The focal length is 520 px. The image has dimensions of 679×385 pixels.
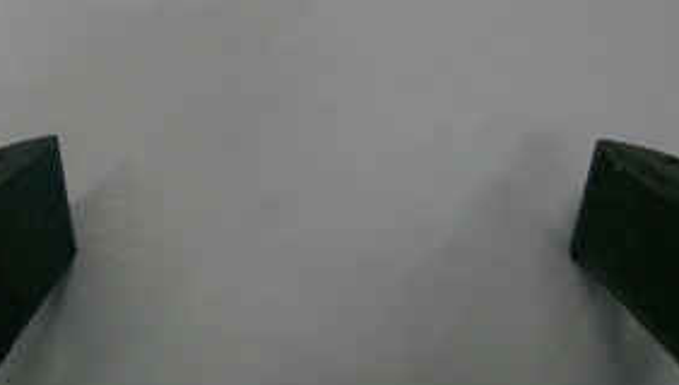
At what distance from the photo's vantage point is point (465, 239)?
0.339ft

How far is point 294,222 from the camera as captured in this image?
0.100 metres

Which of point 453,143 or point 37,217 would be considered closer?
point 37,217

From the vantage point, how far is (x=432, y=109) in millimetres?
113

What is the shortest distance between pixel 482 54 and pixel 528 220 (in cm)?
3.9

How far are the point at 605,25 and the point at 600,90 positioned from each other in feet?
0.061

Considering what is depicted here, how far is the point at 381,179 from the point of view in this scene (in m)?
0.106

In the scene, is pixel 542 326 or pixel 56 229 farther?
pixel 542 326

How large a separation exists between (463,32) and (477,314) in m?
0.063

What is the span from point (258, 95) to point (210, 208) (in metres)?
0.027

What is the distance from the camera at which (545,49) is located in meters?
0.122

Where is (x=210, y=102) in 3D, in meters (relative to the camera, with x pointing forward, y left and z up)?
(0.107, 0.027, 0.019)

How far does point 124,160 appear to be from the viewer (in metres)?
0.100

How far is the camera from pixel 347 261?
9.9 centimetres

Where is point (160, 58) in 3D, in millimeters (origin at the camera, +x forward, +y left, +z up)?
(109, 39, 29)

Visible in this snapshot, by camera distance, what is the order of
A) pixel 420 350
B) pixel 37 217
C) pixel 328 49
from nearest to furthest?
pixel 37 217 → pixel 420 350 → pixel 328 49

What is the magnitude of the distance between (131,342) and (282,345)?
0.087 ft

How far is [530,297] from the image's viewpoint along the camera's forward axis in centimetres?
10.1

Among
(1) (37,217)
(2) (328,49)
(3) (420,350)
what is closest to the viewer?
(1) (37,217)

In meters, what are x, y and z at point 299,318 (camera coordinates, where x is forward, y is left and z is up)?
(0.094, 0.007, -0.022)

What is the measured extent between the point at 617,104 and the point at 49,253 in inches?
4.58

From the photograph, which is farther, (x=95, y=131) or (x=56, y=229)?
(x=95, y=131)

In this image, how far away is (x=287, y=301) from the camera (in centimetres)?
9.5
